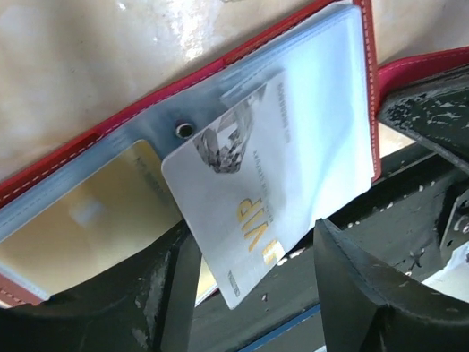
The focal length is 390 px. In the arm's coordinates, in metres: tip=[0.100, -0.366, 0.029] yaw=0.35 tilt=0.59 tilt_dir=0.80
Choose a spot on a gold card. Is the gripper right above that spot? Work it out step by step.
Gold card: pixel (82, 223)
Where the gripper would land: (252, 227)
Error right in the picture ≈ -0.056 m
Error up in the picture ≈ 0.014 m
Picture right, in the arm's axes = (cos(yaw), sin(yaw)) = (cos(0.35), sin(0.35)) = (0.939, 0.343)
Picture up, in the arm's axes = (-sin(yaw), cos(yaw)) = (-0.343, 0.939)
Move = error right × picture right + error up × picture up = -0.056 × (0.939, 0.343) + 0.014 × (-0.343, 0.939) = (-0.057, -0.006) m
Target = tip + move = (0.100, -0.366) + (-0.057, -0.006) = (0.043, -0.372) m
Length of the move = √((-0.057)² + (-0.006)²) = 0.057 m
Lined up (within 0.02 m)? 0.057 ≥ 0.02, so no
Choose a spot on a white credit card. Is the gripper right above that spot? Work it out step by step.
White credit card: pixel (262, 188)
Where the gripper would land: (252, 227)
Error right in the picture ≈ 0.006 m
Error up in the picture ≈ 0.015 m
Picture right, in the arm's axes = (cos(yaw), sin(yaw)) = (cos(0.35), sin(0.35)) = (0.939, 0.343)
Picture up, in the arm's axes = (-sin(yaw), cos(yaw)) = (-0.343, 0.939)
Move = error right × picture right + error up × picture up = 0.006 × (0.939, 0.343) + 0.015 × (-0.343, 0.939) = (0.000, 0.016) m
Target = tip + move = (0.100, -0.366) + (0.000, 0.016) = (0.100, -0.350) m
Length of the move = √(0.000² + 0.016²) = 0.016 m
Lined up (within 0.02 m)? 0.016 < 0.02, so yes
